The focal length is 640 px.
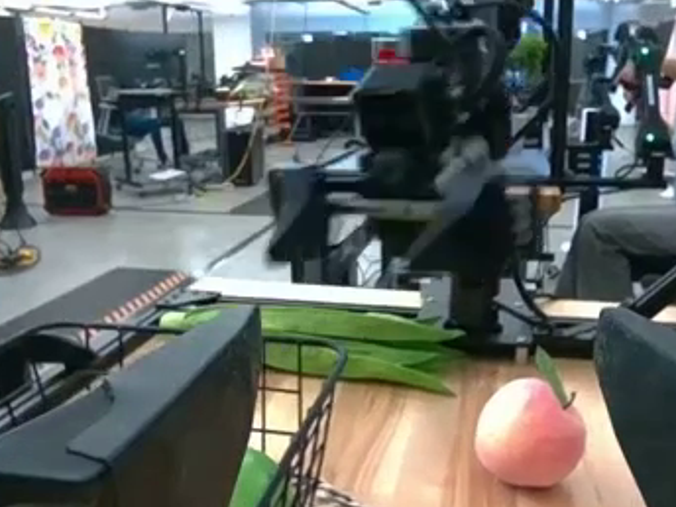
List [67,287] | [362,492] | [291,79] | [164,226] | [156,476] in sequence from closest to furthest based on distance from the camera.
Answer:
[156,476] → [362,492] → [67,287] → [164,226] → [291,79]

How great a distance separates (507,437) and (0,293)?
3404 millimetres

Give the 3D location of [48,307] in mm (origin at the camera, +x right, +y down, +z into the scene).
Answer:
(-1362, 251, 3113)

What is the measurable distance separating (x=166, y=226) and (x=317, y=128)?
1528 millimetres

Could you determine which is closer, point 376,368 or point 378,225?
point 378,225

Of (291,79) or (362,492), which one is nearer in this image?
(362,492)

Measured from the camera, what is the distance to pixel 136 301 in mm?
3152

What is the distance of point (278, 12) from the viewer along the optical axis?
16.900 feet

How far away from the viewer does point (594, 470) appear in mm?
486

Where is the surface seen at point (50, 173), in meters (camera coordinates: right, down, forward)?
(-2.170, -0.610, 4.951)

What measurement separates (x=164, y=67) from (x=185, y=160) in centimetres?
78.8

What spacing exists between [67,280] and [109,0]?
286.4 centimetres

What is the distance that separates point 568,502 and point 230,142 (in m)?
5.24

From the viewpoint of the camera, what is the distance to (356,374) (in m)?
0.64

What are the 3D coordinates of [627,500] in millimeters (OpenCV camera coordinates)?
(210, 178, 451)

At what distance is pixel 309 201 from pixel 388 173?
0.179 feet

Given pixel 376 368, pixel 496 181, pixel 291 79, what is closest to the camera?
pixel 496 181

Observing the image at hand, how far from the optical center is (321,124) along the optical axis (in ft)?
17.45

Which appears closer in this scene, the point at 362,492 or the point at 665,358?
the point at 665,358

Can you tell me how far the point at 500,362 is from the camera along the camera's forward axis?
0.67 meters

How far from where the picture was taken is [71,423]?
6.8 cm

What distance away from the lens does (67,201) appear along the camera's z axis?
4.99m

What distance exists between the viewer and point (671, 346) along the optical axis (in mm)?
84
